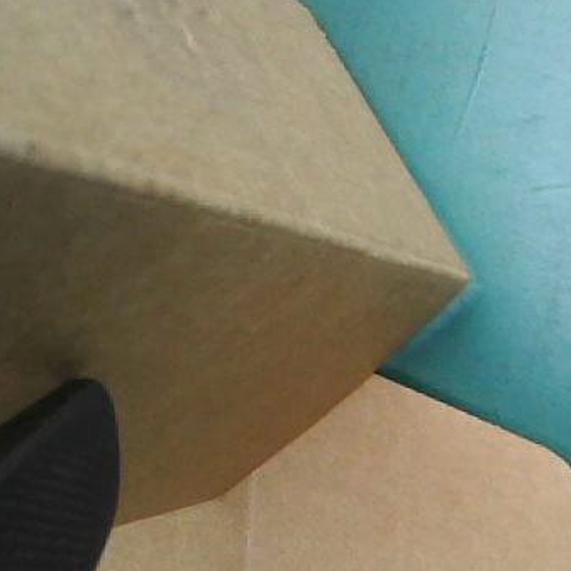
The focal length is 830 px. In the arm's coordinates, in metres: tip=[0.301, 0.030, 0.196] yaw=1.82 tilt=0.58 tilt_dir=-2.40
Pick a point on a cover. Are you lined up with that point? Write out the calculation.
Cover: at (426, 534)
Going straight down, the gripper lands at: (525, 395)
Error right in the image ≈ -0.028 m
Error up in the image ≈ -0.039 m
Image right, in the arm's axes = (cos(yaw), sin(yaw)) = (cos(1.82), sin(1.82)) = (-0.247, 0.969)
Image up, in the arm's axes = (-sin(yaw), cos(yaw)) = (-0.969, -0.247)
Move = error right × image right + error up × image up = -0.028 × (-0.247, 0.969) + (-0.039) × (-0.969, -0.247) = (0.045, -0.017) m
Goal = tip + move = (0.301, 0.030) + (0.045, -0.017) = (0.346, 0.013) m
Distance to move = √(0.045² + (-0.017)²) = 0.048 m
Lined up (within 0.02 m)? 0.048 ≥ 0.02, so no
